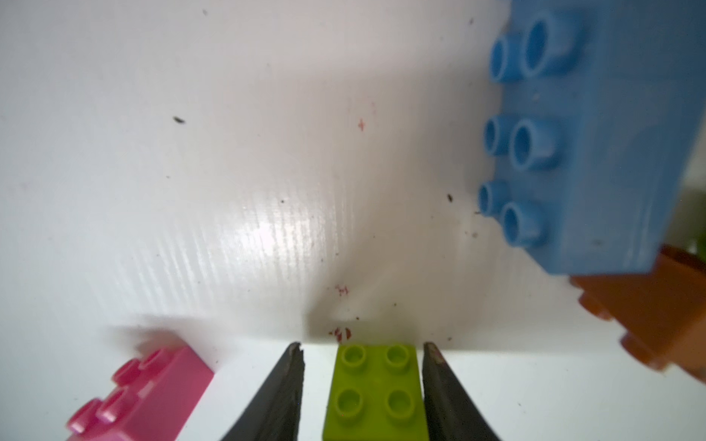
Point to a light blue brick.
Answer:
[605,151]

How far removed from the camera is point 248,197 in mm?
83

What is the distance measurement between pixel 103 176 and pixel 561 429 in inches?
8.12

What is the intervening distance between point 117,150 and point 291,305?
73 millimetres

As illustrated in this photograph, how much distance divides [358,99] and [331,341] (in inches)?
3.34

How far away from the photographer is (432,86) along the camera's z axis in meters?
0.069

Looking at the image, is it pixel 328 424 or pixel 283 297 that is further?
pixel 283 297

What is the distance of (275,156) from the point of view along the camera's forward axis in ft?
0.256

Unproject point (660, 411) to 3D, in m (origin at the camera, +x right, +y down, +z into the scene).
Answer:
(0.135, 0.078, 0.108)

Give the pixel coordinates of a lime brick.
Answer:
(376, 394)

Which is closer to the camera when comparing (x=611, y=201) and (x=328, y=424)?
(x=611, y=201)

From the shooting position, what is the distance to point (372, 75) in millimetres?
69

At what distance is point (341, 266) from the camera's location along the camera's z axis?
0.091 m

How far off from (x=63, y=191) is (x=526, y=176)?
13.7 cm

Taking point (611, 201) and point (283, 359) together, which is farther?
point (283, 359)

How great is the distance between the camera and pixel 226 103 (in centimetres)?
7.3

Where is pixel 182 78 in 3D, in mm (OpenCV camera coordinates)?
(-47, -37, 71)

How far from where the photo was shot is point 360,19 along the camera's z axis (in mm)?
64

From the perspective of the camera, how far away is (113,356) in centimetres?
11.3
